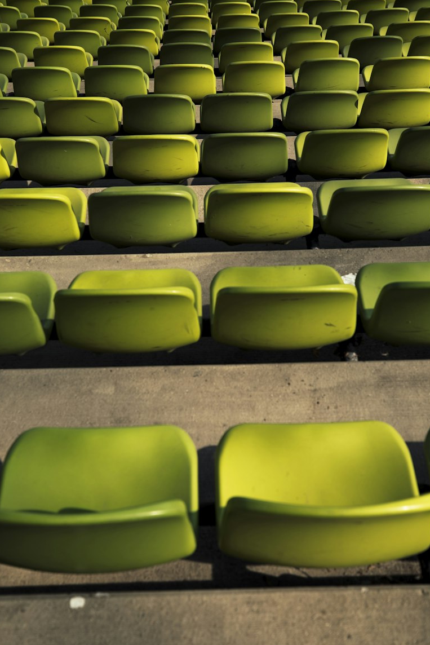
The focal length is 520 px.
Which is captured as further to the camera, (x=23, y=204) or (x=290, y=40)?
(x=290, y=40)

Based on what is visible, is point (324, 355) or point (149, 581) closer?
point (149, 581)

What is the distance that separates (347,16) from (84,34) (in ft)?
9.39

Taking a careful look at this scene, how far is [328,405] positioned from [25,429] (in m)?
1.27

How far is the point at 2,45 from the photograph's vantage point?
5.54 meters

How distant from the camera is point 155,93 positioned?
3803 millimetres

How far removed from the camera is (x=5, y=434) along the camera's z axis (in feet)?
7.00

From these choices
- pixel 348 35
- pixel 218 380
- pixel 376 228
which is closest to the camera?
pixel 218 380

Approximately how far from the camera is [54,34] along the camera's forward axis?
18.5 ft

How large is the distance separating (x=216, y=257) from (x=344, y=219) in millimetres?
766

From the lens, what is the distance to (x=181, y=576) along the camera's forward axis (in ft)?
5.65

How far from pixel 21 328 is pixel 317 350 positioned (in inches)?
53.1

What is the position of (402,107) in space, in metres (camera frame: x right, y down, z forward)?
(1.36, -1.56, 3.80)

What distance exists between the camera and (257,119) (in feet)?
12.7

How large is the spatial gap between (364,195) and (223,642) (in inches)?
82.7

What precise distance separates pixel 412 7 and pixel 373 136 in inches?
174

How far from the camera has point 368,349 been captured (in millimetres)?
2548

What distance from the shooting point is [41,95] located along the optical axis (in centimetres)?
440

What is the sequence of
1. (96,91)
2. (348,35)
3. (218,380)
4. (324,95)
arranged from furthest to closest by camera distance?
(348,35) → (96,91) → (324,95) → (218,380)

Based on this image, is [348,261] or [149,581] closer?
[149,581]

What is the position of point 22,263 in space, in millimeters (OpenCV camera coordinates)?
(-1139, -348, 3054)

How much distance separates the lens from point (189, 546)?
56.3 inches

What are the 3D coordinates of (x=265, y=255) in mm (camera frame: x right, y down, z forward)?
(298, -398, 3074)
